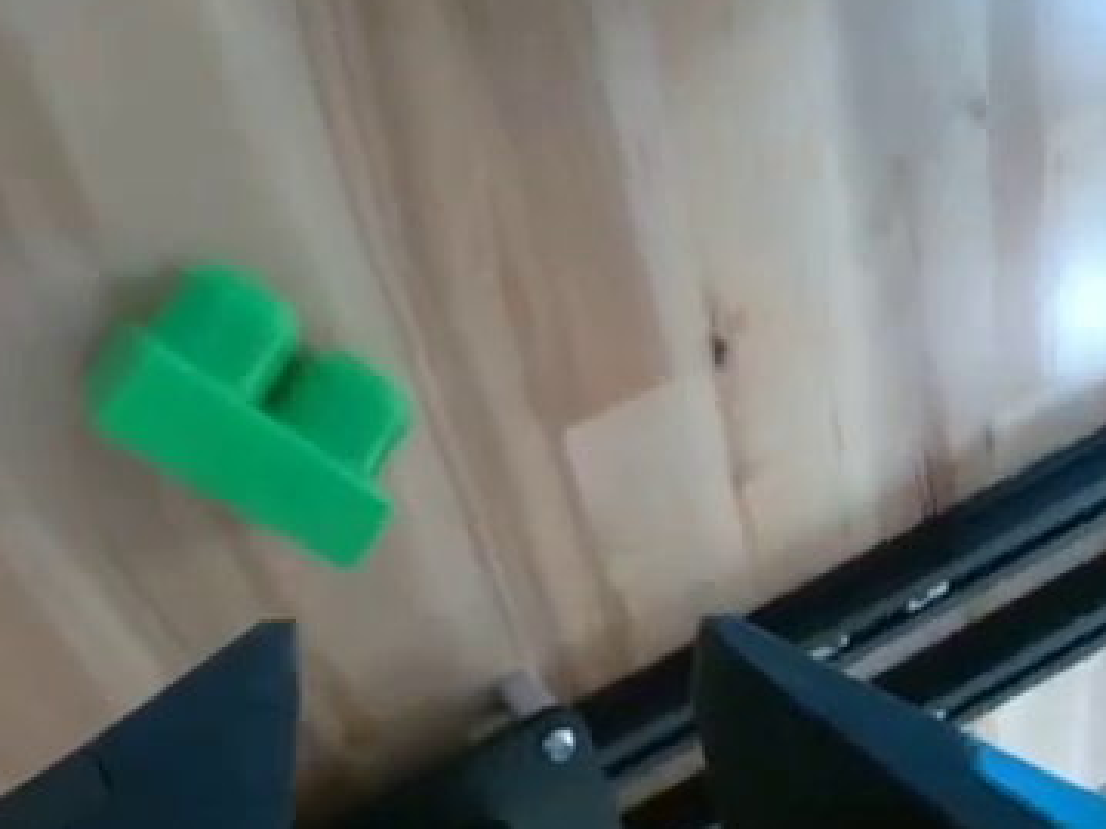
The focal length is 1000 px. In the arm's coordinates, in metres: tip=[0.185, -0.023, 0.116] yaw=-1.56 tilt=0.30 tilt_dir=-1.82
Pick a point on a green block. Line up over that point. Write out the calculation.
Green block: pixel (254, 414)
Spot straight below the gripper: (291, 336)
Offset right in the image ≈ -0.014 m
Offset up in the image ≈ -0.006 m
Image right, in the arm's axes = (cos(yaw), sin(yaw)) = (cos(-1.56), sin(-1.56)) = (0.011, -1.000)
Image up, in the arm's axes = (-sin(yaw), cos(yaw)) = (1.000, 0.011)
Move = offset right × image right + offset up × image up = -0.014 × (0.011, -1.000) + (-0.006) × (1.000, 0.011) = (-0.006, 0.014) m
New position = tip + move = (0.185, -0.023) + (-0.006, 0.014) = (0.179, -0.009) m
Distance to move = √((-0.006)² + 0.014²) = 0.015 m
Lined up before the move (within 0.02 m)? 0.015 < 0.02, so yes
